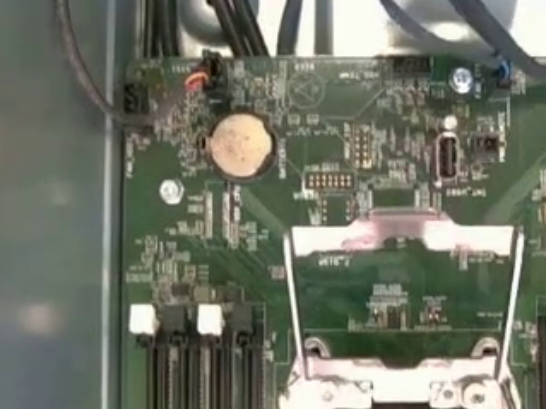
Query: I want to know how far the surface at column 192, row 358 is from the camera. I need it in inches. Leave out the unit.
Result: 8.6
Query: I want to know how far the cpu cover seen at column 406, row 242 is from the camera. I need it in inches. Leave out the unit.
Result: 8.4
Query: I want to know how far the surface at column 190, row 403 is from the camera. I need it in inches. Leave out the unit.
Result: 8.6
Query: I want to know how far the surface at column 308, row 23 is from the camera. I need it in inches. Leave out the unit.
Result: 9.5
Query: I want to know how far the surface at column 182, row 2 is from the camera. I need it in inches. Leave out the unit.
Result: 9.8
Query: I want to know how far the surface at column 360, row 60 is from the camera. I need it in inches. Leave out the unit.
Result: 8.7
